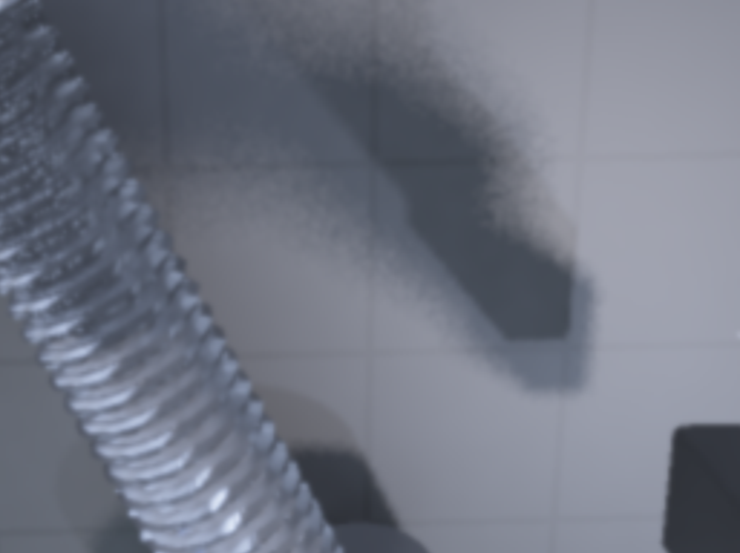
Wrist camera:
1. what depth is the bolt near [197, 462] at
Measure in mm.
125 mm.
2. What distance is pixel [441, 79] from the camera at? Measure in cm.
14.1 cm.
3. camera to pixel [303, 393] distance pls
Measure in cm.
15.3 cm.
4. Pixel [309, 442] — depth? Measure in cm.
15.6 cm.
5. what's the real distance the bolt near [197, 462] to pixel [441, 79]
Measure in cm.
5.4 cm.
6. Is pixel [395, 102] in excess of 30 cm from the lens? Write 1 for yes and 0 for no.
0
